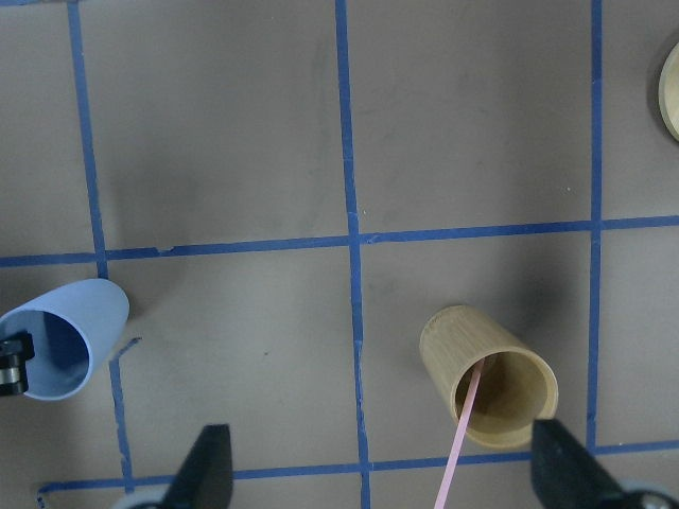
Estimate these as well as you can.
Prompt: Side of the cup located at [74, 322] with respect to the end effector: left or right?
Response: Should be left.

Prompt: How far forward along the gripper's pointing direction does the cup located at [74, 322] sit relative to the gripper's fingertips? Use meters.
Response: 0.206 m in the pointing direction.

